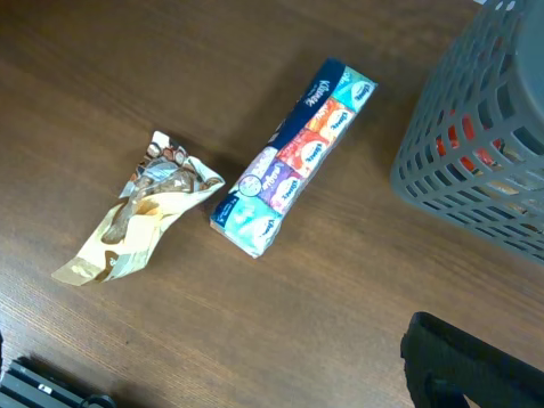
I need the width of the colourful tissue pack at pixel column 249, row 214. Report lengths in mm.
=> around 65 mm
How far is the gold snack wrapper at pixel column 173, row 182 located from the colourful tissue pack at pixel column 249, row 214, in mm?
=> around 95 mm
